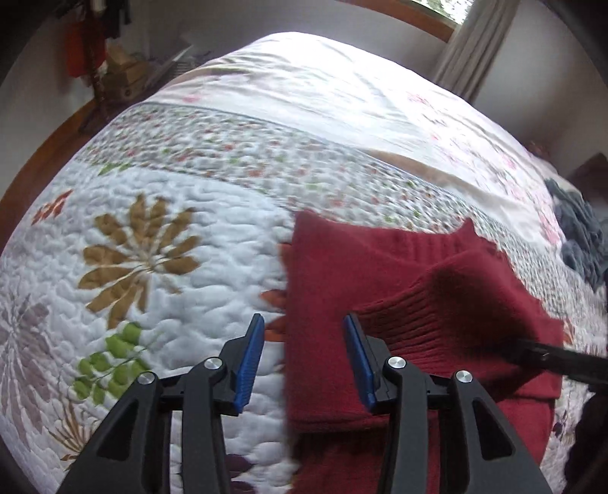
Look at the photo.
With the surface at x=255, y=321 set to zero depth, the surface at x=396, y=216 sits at 16.3 centimeters.
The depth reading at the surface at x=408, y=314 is 15.1 centimeters.
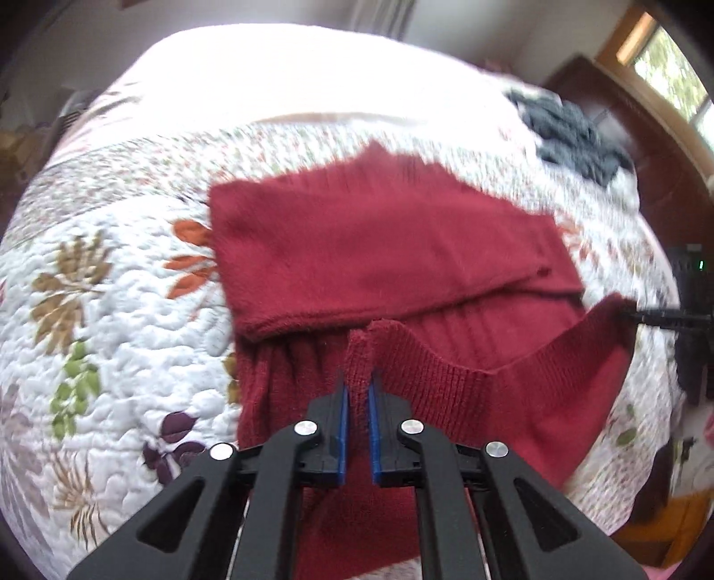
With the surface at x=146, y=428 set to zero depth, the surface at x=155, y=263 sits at 5.7 centimeters.
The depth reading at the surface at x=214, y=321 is 19.0 centimeters.
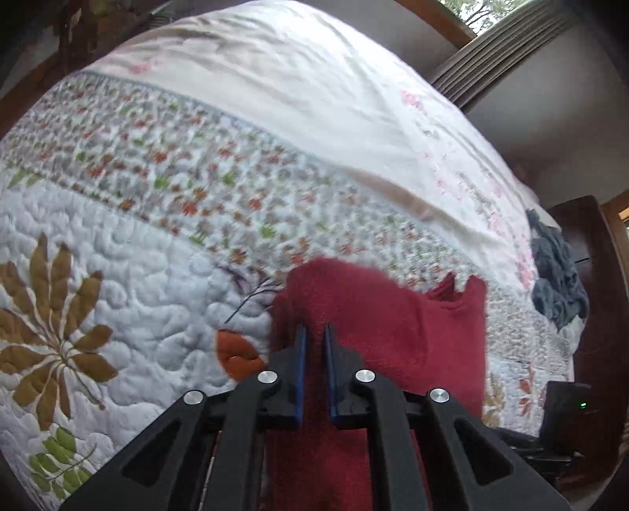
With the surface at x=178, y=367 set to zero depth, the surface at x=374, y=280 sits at 3.3 centimeters.
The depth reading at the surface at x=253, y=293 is 16.6 centimeters.
